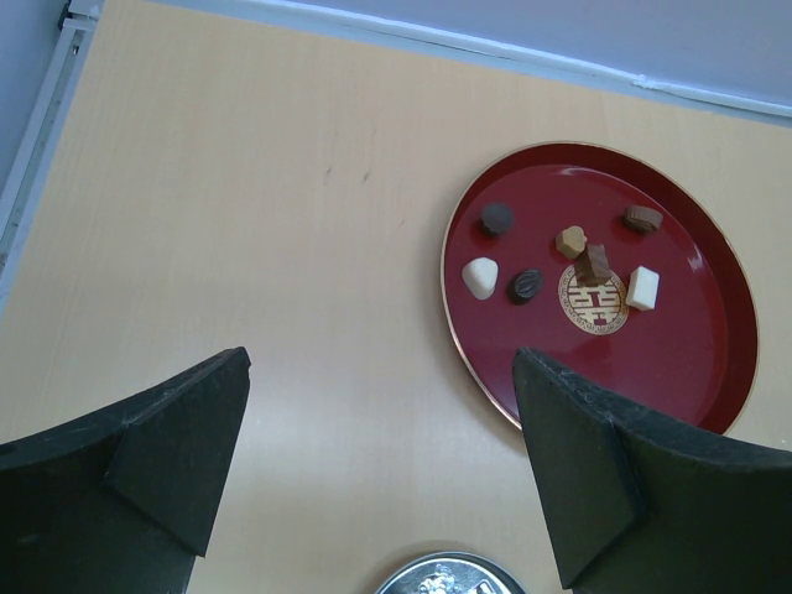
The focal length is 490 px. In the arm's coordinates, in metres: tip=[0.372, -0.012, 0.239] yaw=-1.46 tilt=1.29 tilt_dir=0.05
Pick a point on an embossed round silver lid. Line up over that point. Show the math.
Embossed round silver lid: pixel (441, 572)
Where the gripper would land: (333, 441)
Offset right in the image ~ 0.079 m
Offset up in the image ~ -0.087 m
Image right, in the arm's axes = (cos(yaw), sin(yaw)) = (cos(-1.46), sin(-1.46)) = (0.111, -0.994)
Image up, in the arm's axes = (-sin(yaw), cos(yaw)) = (0.994, 0.111)
Move = offset right * image right + offset up * image up = 0.079 * (0.111, -0.994) + (-0.087) * (0.994, 0.111) = (-0.078, -0.088) m
New position = tip + move = (0.372, -0.012) + (-0.078, -0.088) = (0.294, -0.100) m
Length of the move = sqrt((-0.078)**2 + (-0.088)**2) = 0.118 m
Lined up before the move (within 0.02 m)? 0.118 >= 0.02, so no
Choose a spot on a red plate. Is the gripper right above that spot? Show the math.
Red plate: pixel (681, 358)
Where the gripper would land: (333, 441)
Offset right in the image ~ 0.308 m
Offset up in the image ~ 0.076 m
Image right, in the arm's axes = (cos(yaw), sin(yaw)) = (cos(-1.46), sin(-1.46)) = (0.111, -0.994)
Image up, in the arm's axes = (-sin(yaw), cos(yaw)) = (0.994, 0.111)
Move = offset right * image right + offset up * image up = 0.308 * (0.111, -0.994) + 0.076 * (0.994, 0.111) = (0.110, -0.298) m
New position = tip + move = (0.372, -0.012) + (0.110, -0.298) = (0.482, -0.310) m
Length of the move = sqrt(0.110**2 + (-0.298)**2) = 0.318 m
Lined up (within 0.02 m)? 0.318 >= 0.02, so no
